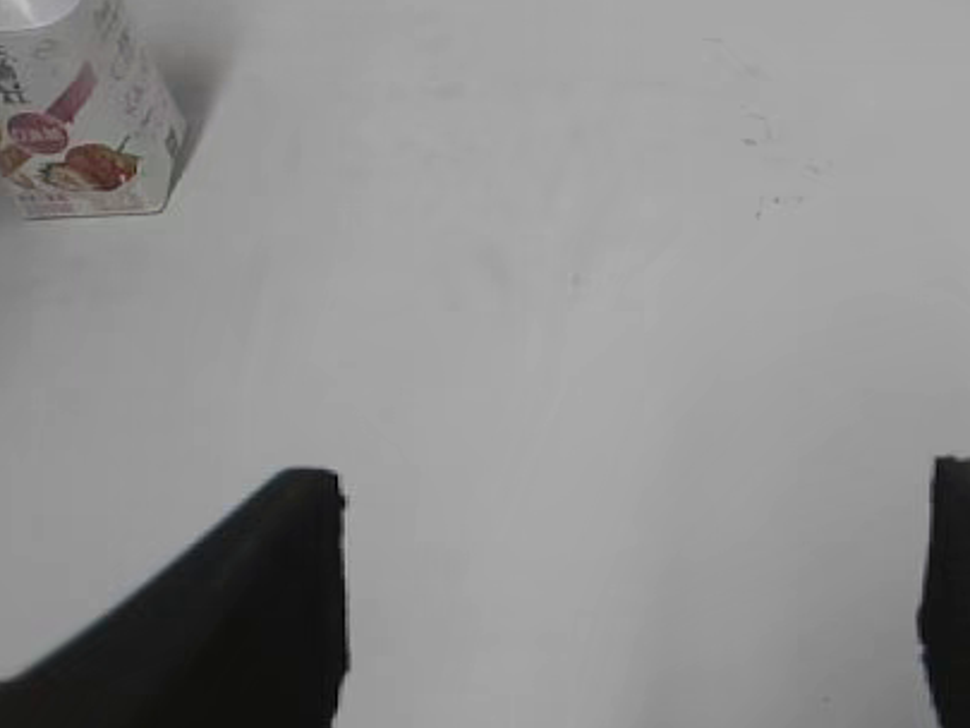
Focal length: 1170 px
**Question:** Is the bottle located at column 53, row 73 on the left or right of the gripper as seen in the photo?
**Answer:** left

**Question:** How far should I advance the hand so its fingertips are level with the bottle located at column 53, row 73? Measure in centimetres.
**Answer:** 28.5 cm

